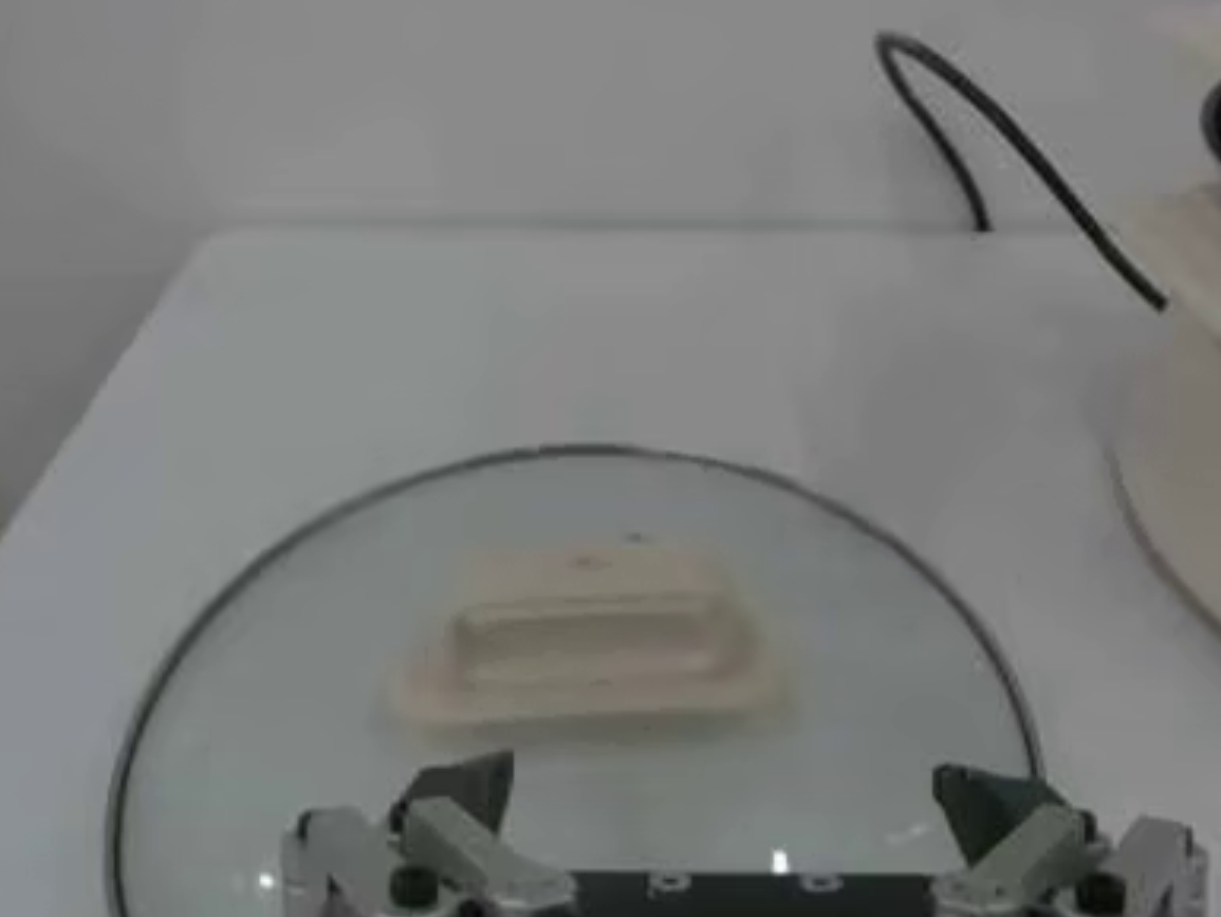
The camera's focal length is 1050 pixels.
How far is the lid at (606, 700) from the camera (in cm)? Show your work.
Real size ≈ 29.1 cm
Endpoints: (111, 885), (937, 577)
Size in pixels = √((937 - 111)² + (885 - 577)²) = 882 px
Depth = focal length · real size / size in pixels = 1050 · 29.1 / 882 = 34.6 cm
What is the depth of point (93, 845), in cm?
30.4
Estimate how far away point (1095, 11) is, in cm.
55.7
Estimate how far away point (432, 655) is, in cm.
30.4
